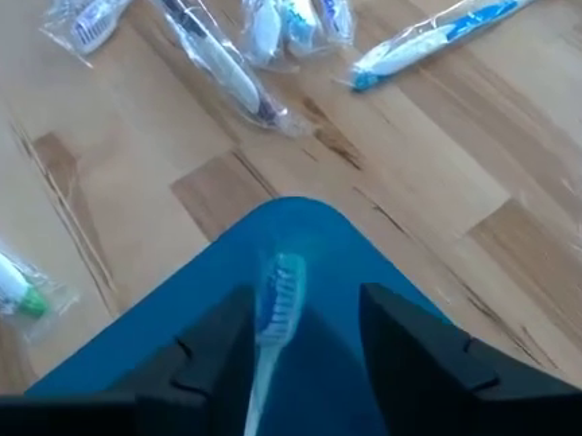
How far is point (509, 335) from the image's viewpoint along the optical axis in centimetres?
17.8

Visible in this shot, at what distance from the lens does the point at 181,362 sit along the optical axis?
64mm

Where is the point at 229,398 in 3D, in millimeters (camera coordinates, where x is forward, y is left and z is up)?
(69, 10, -29)

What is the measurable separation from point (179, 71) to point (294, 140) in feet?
0.25

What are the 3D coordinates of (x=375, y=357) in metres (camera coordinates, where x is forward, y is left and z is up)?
(0.092, -0.018, -0.029)

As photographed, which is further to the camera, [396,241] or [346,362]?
[396,241]

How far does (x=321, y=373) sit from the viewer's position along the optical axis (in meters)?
0.17

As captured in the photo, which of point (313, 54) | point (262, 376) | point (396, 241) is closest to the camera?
point (262, 376)

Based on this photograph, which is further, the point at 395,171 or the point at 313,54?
the point at 313,54

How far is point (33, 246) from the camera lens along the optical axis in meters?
0.19

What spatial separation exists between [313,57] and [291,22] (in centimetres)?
2.1

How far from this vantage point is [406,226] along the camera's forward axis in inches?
7.81

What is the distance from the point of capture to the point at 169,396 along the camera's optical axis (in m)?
0.05

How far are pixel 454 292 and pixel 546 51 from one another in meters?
0.16

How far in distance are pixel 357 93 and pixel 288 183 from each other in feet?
0.21

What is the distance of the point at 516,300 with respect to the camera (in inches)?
7.29

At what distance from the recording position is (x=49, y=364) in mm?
167
